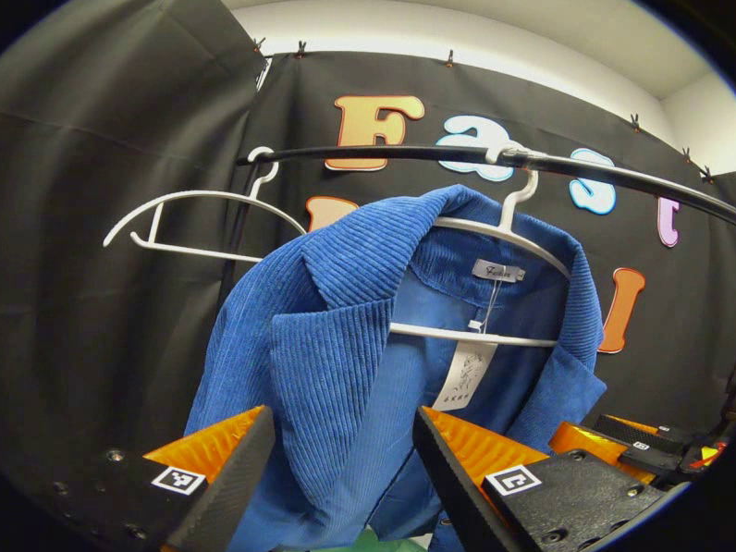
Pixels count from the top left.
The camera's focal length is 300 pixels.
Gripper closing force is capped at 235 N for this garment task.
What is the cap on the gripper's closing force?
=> The closing force is capped at 235 N.
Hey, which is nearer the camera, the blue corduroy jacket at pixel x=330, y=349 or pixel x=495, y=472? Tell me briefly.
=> Pixel x=495, y=472, it seems.
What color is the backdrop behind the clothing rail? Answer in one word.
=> Black
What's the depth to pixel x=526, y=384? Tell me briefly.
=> It's roughly 0.244 metres from the lens.
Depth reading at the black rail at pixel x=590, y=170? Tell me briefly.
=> The depth is 0.176 metres.
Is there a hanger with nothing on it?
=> Yes, the hanger on the left is empty.
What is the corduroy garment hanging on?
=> It is on a white hanger that hooks over the black rail.
